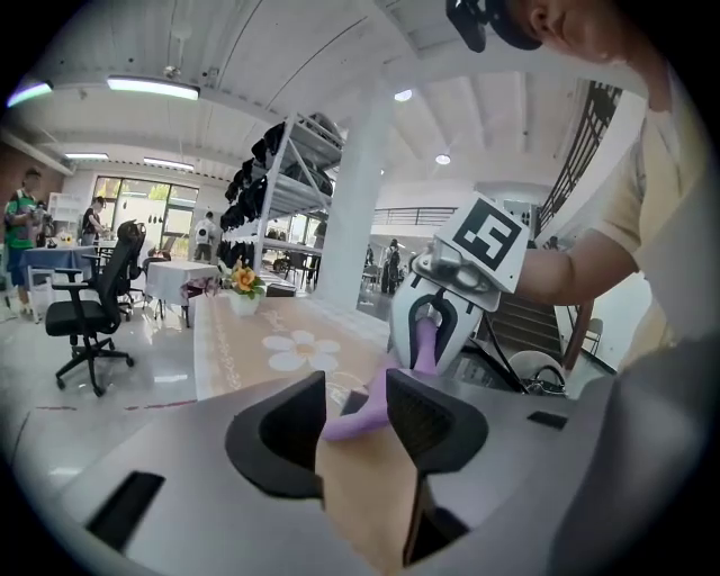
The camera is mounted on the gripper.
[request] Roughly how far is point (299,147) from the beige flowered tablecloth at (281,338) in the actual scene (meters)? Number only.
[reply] 1.524
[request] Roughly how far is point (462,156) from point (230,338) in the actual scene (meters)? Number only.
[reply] 6.193
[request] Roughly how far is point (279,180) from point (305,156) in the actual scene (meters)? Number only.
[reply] 0.571
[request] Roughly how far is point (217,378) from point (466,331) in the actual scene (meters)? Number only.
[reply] 0.347
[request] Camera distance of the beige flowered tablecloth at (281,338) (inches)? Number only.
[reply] 15.0
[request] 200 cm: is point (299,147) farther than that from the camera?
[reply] No
